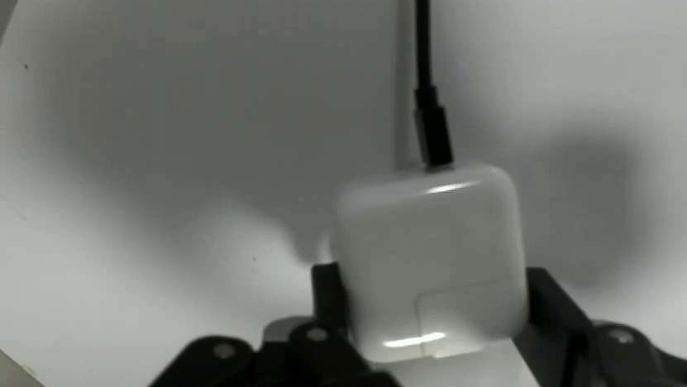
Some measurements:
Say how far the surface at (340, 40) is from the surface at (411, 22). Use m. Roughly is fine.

approximately 0.02 metres

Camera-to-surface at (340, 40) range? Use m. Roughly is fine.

approximately 0.18 metres

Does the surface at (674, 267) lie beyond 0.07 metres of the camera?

yes

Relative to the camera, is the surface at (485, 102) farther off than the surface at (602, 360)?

yes

